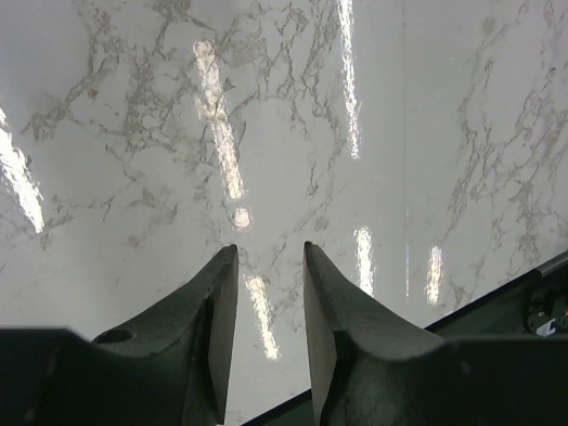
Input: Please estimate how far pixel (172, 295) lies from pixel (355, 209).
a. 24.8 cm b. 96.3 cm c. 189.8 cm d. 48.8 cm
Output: a
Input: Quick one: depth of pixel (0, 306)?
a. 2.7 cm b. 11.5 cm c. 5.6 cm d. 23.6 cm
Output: d
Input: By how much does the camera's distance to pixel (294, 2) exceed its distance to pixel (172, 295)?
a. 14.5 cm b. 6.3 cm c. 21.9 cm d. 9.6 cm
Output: a
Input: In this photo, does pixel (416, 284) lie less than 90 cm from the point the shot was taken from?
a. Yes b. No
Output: a
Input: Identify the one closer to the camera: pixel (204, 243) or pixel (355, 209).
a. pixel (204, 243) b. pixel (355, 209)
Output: a
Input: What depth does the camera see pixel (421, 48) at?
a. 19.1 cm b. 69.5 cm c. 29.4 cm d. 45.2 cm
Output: c
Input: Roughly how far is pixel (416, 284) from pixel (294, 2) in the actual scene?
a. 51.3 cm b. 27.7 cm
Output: b
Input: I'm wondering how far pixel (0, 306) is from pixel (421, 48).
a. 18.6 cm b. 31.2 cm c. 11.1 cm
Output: b
